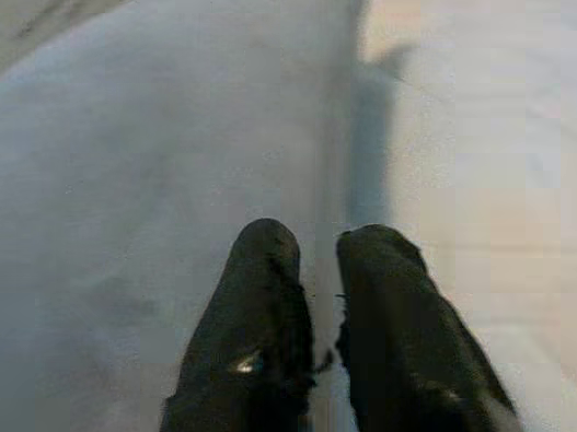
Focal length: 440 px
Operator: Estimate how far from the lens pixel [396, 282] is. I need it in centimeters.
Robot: ~7.3 cm
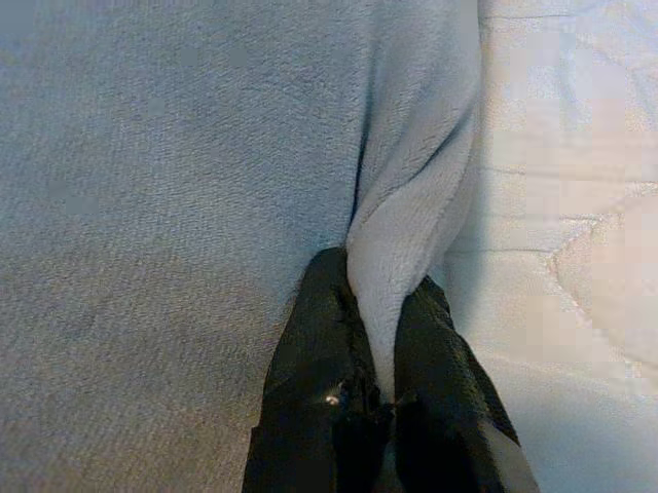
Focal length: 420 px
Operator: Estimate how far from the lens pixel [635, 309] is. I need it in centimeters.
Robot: ~12.4 cm
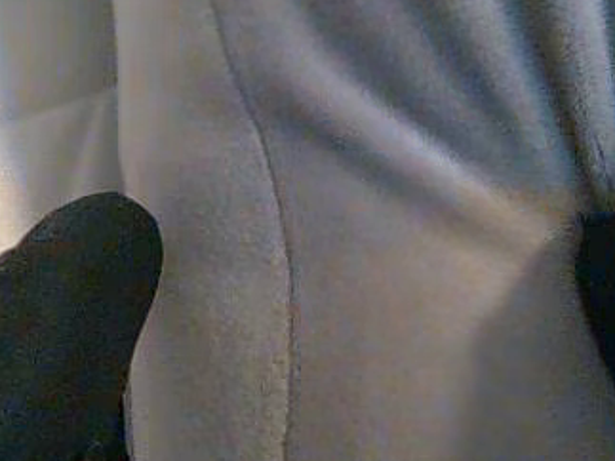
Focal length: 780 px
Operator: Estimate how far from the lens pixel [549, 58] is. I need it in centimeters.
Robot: ~9.4 cm
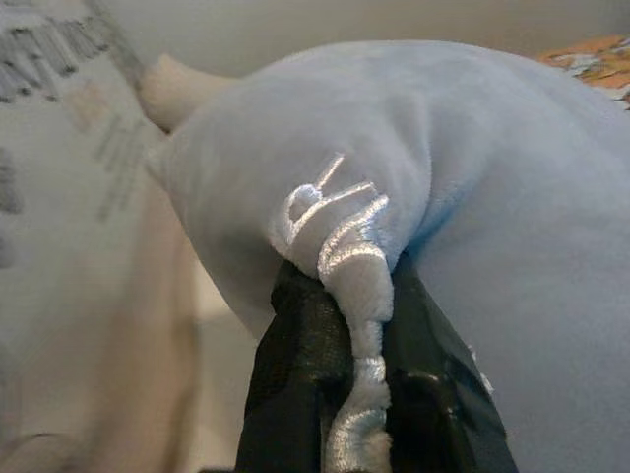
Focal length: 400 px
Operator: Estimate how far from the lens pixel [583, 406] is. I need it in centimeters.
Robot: ~7.8 cm
